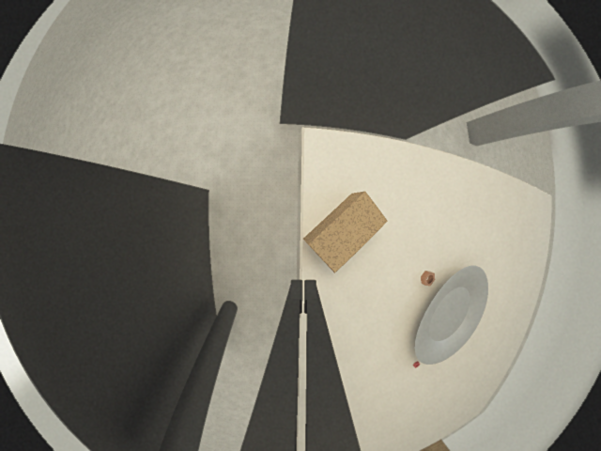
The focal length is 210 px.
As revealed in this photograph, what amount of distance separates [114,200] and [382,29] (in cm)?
70.0

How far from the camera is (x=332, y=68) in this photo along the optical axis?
1.637ft

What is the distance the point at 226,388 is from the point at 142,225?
1345 mm

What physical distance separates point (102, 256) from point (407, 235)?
0.49m

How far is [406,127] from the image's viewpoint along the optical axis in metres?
0.89

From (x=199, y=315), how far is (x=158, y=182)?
23.20 inches

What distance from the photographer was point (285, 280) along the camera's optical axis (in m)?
1.06

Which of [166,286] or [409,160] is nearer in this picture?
[409,160]

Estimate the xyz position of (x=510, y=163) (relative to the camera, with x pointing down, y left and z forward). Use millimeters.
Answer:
(-623, -2125, 1257)

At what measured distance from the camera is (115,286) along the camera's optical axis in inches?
11.37

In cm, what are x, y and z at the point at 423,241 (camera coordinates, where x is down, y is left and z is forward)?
(1.8, -13.9, 20.5)

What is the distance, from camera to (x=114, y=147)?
33.58 inches

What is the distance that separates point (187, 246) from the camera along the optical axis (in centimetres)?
70.4

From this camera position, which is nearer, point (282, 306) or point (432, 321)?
point (432, 321)

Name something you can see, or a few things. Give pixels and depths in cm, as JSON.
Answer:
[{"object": "box", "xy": [346, 230], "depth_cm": 15.8}, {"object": "plate", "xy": [452, 316], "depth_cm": 22.1}, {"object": "nut", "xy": [430, 278], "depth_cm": 20.6}]

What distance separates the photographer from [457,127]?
3.700 feet

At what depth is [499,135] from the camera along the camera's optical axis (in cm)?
85.5

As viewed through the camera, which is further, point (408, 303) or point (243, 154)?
point (243, 154)
